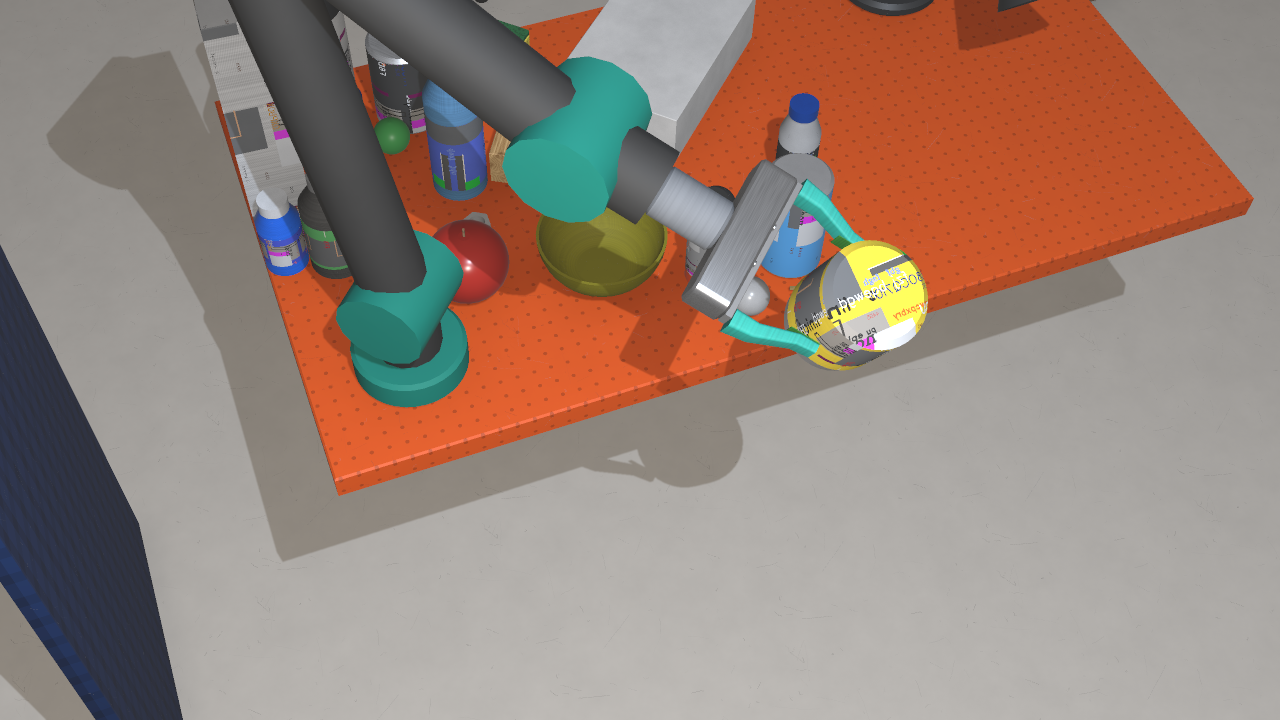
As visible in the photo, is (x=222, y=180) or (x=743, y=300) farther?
(x=222, y=180)

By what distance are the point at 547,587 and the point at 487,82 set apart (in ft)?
4.079

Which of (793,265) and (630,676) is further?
(630,676)

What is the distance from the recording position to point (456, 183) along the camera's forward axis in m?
1.570

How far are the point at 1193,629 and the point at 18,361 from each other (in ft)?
5.337

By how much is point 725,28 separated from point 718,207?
1.923ft

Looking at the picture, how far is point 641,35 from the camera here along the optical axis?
5.420ft

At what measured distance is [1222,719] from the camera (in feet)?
6.919

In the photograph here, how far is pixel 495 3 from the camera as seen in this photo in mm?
2948

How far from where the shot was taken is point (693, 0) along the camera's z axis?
168.7 cm

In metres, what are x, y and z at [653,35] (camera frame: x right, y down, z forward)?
(0.015, -0.356, 1.652)

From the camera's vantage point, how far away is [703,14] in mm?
1674

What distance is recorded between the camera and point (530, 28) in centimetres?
175.1

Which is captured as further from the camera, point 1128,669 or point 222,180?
point 222,180

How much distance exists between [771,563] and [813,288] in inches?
45.71

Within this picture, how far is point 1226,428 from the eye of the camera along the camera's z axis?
239.7 centimetres

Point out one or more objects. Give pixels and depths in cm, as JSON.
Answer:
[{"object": "jar", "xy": [858, 305], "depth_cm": 111.2}, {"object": "bottle", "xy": [454, 145], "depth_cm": 152.5}]

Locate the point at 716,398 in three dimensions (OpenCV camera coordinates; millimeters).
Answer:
(122, 62, 2410)
